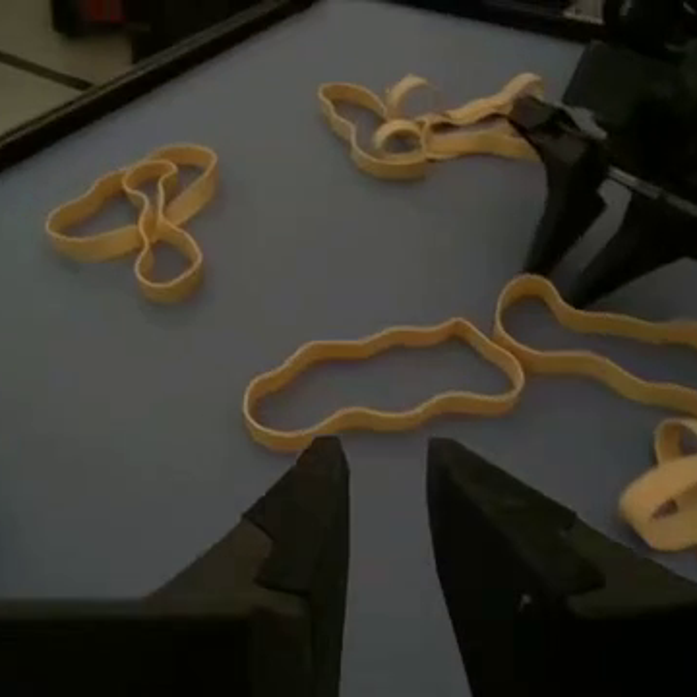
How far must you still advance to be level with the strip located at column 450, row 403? 21.3 centimeters
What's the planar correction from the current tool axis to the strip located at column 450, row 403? 5.3 centimeters right, then 8.5 centimeters down
